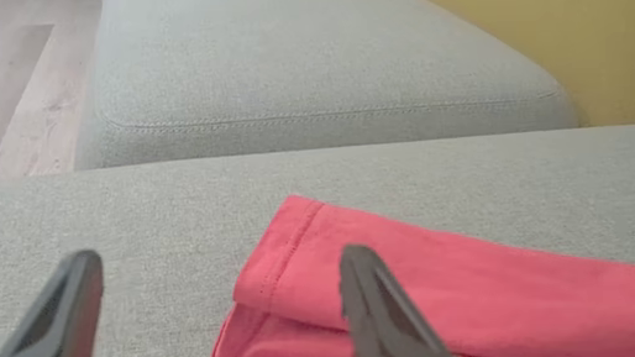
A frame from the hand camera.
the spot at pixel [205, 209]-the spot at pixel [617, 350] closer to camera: The spot at pixel [617, 350].
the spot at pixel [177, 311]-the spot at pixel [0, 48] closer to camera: The spot at pixel [177, 311].
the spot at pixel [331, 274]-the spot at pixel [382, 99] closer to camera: The spot at pixel [331, 274].
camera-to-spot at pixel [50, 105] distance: 1.518 m.
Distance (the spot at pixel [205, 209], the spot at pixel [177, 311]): 0.101 m.
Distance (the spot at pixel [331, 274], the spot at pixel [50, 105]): 1.460 m.
